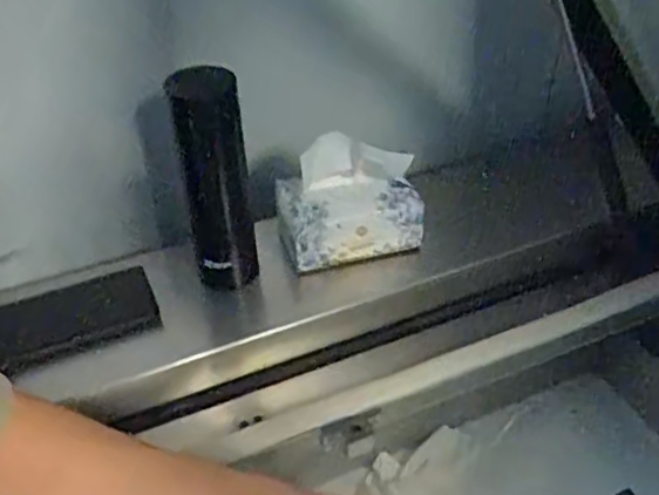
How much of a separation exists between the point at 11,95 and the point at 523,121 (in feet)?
1.776

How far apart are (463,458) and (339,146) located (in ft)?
1.508

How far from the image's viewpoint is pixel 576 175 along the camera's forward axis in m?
0.742

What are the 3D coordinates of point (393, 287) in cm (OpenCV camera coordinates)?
(6.7, 4.3, 73.3)

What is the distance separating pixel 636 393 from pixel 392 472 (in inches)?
12.41

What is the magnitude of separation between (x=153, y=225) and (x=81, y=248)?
0.082m

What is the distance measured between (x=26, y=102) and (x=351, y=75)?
358 millimetres

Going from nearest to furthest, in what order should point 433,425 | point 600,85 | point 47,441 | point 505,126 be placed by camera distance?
point 47,441 < point 600,85 < point 505,126 < point 433,425

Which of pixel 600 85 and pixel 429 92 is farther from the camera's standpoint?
pixel 429 92

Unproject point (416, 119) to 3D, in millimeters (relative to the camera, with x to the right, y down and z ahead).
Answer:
(97, -143, 775)

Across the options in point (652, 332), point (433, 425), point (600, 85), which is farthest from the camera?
point (433, 425)

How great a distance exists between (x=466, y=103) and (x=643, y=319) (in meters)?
0.339

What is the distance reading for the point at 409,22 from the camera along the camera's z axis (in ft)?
1.958

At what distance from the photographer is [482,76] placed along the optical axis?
621mm

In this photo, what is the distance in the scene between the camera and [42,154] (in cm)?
77.0

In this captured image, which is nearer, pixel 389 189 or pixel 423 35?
pixel 423 35

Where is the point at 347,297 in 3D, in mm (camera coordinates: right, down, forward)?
(19, 51, 710)

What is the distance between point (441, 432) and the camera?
0.915 metres

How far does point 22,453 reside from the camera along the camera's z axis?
17.69 inches

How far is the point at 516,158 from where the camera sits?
0.762 metres

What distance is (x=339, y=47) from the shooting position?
2.559 feet

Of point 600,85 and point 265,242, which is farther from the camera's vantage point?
point 265,242

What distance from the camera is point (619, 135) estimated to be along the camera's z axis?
0.655 meters
